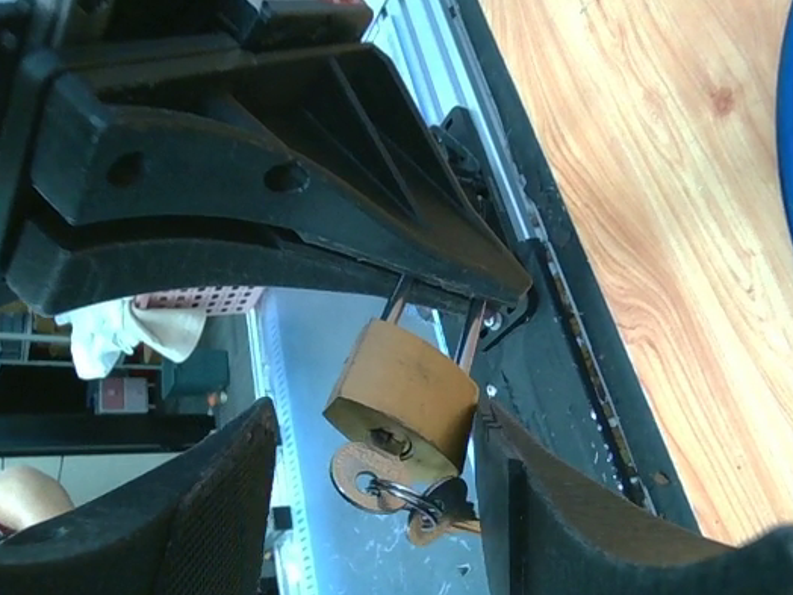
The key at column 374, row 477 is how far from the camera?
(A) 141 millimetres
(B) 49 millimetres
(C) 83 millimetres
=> (A)
